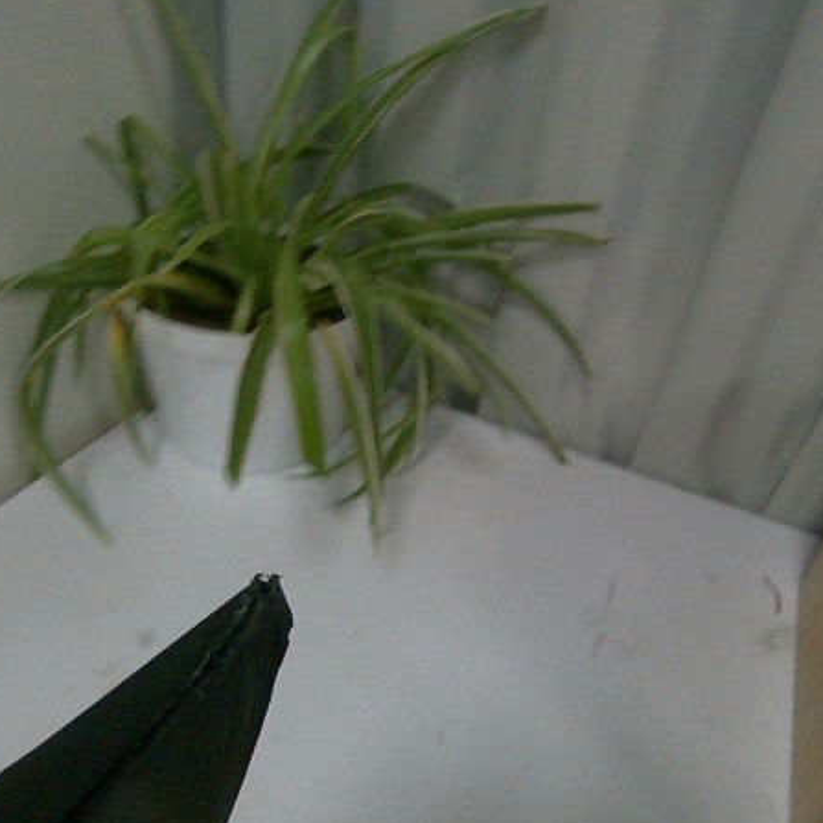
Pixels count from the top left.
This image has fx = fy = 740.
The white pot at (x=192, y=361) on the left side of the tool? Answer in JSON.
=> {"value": true}
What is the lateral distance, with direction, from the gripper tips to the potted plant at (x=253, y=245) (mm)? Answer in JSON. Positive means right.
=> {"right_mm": -176}
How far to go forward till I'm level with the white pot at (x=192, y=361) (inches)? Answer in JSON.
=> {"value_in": 13.9}
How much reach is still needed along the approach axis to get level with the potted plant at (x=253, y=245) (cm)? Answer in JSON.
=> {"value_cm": 40.9}
